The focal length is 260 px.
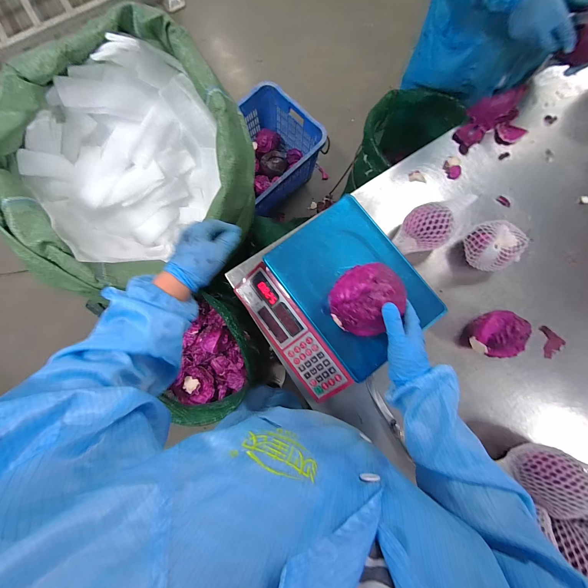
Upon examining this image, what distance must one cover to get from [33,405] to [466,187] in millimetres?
862

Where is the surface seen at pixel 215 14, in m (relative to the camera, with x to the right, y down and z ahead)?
(-0.491, -1.740, 1.608)

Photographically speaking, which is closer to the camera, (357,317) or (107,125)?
(357,317)

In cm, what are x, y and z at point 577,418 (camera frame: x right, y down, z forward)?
(62.5, 27.3, 56.8)

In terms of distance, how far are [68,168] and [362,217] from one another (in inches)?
26.06

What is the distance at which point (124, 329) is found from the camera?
0.322 meters

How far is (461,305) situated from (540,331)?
0.584 ft

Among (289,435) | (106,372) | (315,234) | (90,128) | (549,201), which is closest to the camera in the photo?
(289,435)

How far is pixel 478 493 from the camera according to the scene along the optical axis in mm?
301

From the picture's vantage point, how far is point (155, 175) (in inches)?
25.72

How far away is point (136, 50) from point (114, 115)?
0.147 meters

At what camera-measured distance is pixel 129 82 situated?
1.811ft

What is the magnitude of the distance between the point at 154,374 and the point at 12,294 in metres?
1.698

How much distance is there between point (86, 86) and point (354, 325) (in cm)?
71.7

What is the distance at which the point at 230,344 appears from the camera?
78.5 cm

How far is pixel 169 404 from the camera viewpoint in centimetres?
65.2

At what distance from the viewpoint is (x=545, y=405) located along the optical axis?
567 mm

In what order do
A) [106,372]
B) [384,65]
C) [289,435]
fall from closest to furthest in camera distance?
[289,435]
[106,372]
[384,65]

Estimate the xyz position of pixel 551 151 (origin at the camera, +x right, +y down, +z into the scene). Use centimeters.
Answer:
(66.4, -36.7, 66.4)

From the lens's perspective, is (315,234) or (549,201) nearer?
(315,234)

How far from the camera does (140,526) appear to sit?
16.2 centimetres

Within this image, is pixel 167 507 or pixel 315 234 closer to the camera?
pixel 167 507

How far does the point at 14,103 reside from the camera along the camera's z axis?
1.551 ft
